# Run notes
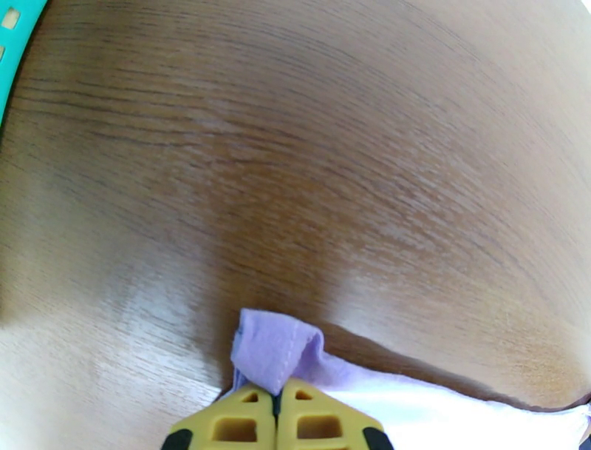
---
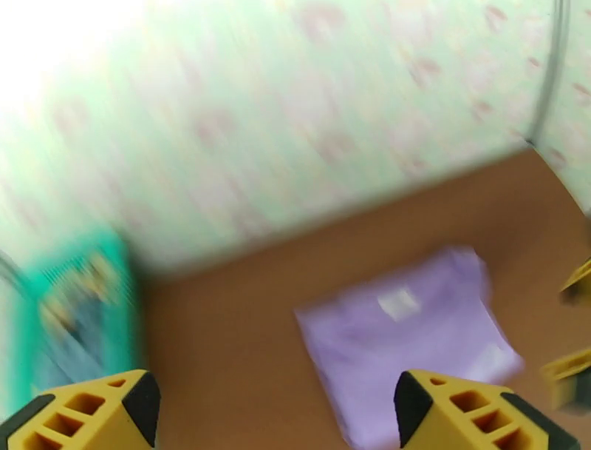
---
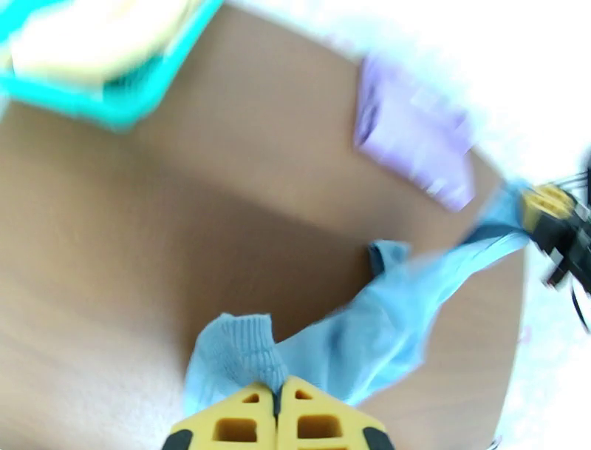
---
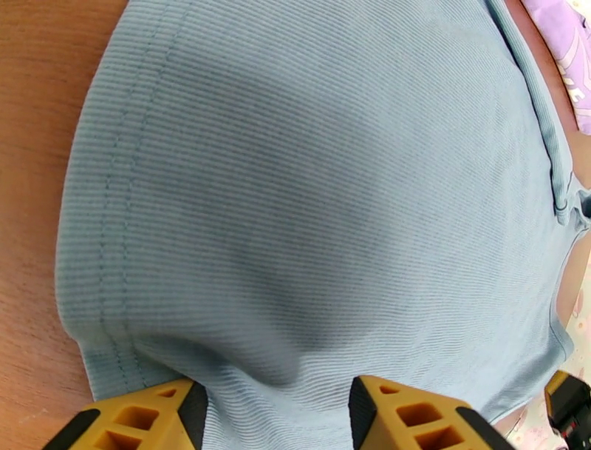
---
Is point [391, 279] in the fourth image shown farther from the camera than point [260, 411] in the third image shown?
yes

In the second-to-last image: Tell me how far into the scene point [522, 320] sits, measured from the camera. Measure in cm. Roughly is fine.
58

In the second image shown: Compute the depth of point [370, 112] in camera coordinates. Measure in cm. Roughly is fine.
41

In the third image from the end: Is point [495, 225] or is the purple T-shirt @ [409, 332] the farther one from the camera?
point [495, 225]

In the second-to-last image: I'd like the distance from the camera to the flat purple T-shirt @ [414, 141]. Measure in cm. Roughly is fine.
42

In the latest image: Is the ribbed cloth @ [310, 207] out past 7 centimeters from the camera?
yes

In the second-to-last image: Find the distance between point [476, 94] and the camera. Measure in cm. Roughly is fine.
47

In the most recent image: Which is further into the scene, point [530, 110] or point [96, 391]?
point [530, 110]

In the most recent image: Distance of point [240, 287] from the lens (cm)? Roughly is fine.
8

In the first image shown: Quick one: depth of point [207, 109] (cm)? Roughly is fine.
7

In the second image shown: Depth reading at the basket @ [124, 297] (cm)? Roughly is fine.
40

